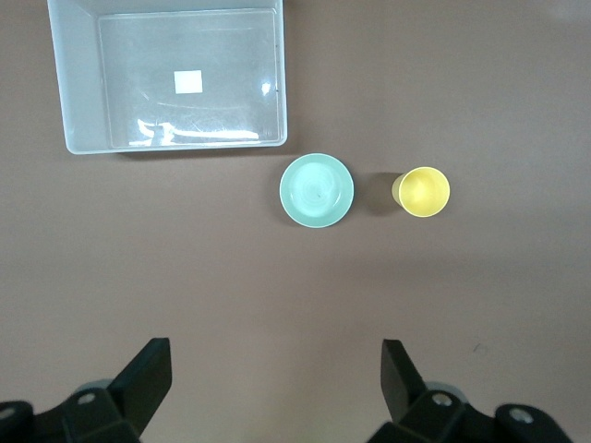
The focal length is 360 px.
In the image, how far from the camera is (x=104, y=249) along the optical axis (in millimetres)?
631

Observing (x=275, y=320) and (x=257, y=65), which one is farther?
(x=275, y=320)

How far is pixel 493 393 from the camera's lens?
67.2 cm

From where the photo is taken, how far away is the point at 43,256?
0.632 m

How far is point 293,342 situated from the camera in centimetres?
65.7

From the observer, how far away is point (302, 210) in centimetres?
62.0

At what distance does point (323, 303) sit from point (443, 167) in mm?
317

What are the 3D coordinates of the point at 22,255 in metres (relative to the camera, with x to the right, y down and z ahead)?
(-0.491, 0.053, 0.631)

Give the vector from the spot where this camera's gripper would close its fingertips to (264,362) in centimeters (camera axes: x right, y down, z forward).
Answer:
(-5.2, 19.2, 49.8)

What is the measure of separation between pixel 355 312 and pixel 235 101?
1.392 feet

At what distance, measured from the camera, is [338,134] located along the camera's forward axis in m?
0.608

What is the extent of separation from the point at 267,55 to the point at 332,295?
1.398 feet

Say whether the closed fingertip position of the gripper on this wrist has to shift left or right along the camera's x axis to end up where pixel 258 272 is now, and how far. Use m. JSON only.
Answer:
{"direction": "left", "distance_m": 0.061}

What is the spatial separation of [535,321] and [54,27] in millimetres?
911

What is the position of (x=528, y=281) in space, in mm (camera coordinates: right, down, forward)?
(417, 102, 642)

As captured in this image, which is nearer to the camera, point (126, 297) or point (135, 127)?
point (135, 127)

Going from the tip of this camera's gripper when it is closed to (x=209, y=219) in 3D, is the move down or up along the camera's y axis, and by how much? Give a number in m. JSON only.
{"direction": "up", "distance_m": 0.073}

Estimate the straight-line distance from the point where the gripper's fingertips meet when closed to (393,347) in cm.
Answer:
5.6

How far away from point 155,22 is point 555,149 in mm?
706

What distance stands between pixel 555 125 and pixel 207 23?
0.609 metres

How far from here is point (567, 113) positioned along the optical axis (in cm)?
60.2

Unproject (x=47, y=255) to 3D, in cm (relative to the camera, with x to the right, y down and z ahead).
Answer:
(-44.7, 5.3, 63.1)

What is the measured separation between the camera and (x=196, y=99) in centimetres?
59.7

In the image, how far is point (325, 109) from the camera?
60.2cm
